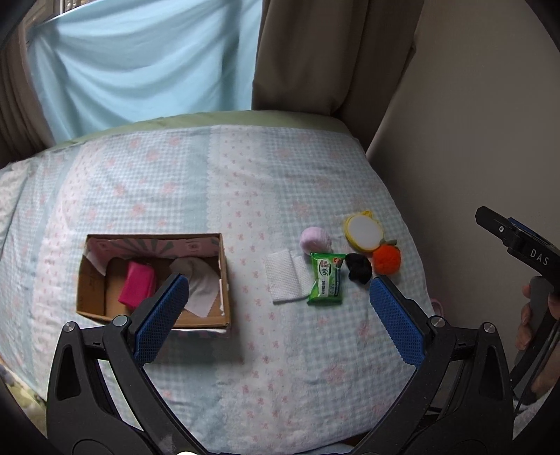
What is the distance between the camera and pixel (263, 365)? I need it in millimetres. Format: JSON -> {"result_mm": 334}
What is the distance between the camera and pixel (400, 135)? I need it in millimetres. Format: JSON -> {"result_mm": 701}
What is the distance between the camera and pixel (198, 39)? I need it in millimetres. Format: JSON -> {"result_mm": 614}
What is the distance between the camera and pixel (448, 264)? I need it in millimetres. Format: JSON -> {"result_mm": 514}
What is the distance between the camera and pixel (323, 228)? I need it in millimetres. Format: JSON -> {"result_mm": 526}
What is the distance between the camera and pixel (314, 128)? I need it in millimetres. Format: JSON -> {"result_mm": 751}
